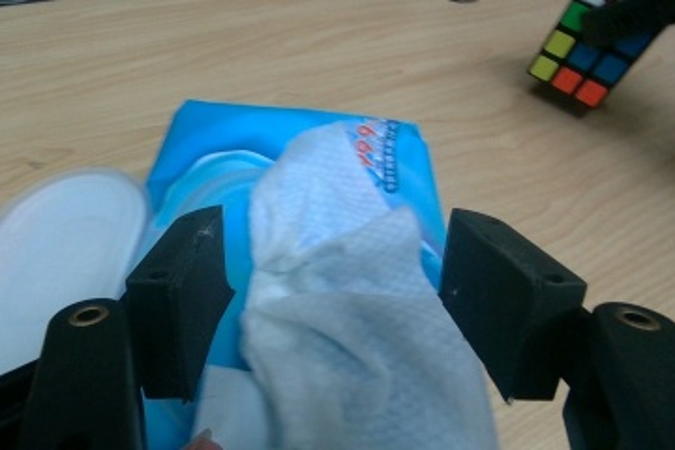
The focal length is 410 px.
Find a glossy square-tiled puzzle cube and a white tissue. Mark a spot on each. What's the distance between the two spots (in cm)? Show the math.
Glossy square-tiled puzzle cube: at (584, 70), depth ≈ 27.6 cm
White tissue: at (360, 357), depth ≈ 11.4 cm
Gap in the image plane ≈ 22.9 cm
Depth gap = 27.6 - 11.4 = 16.2 cm
Distance = √(gap in the image plane² + depth gap²) = √(22.9² + 16.2²) = 28.1 cm
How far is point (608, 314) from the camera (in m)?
0.065
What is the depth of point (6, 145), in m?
0.246
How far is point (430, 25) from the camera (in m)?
0.376
